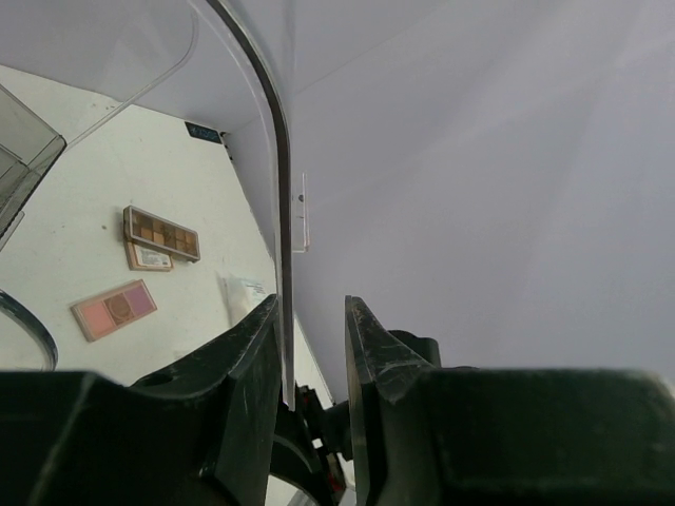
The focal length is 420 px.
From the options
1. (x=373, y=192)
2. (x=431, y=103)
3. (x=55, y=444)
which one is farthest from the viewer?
(x=373, y=192)

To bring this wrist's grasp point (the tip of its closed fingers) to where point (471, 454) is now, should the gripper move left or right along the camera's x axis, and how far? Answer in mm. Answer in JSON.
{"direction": "right", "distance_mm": 16}

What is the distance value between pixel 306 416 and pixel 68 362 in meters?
0.258

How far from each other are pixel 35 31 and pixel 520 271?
0.816 meters

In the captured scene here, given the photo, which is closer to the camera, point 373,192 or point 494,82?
point 494,82

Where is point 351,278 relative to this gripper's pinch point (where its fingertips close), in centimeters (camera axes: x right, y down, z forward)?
(5.4, 3.1, 76.0)

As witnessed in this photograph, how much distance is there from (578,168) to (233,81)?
2.081ft

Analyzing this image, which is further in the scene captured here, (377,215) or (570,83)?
(377,215)

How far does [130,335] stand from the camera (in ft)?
1.684

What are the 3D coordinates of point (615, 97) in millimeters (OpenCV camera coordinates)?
(478, -267, 684)

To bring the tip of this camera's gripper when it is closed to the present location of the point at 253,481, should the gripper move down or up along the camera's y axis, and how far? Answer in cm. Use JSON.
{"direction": "down", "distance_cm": 3.3}

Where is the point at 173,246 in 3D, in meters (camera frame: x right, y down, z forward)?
(-0.232, -0.016, 0.615)

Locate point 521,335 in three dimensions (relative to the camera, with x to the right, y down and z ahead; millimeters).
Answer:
(370, 152, 794)

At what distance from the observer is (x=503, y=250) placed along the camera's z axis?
2.582 feet

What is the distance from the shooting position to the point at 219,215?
2.581 ft

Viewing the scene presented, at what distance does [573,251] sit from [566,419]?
0.822 meters

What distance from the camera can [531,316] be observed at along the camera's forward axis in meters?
0.782

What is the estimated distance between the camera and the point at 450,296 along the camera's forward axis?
2.752ft

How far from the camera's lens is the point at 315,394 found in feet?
1.460

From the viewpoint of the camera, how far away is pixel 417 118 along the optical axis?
2.703 ft

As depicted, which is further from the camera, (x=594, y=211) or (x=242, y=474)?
(x=594, y=211)

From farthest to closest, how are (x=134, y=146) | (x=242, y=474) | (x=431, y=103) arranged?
1. (x=431, y=103)
2. (x=134, y=146)
3. (x=242, y=474)

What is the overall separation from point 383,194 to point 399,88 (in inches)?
8.44

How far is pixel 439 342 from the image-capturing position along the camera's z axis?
85.9cm

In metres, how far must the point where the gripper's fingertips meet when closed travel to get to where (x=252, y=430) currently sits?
0.066

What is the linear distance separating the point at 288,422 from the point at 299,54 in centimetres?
63.5

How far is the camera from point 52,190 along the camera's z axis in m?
0.494
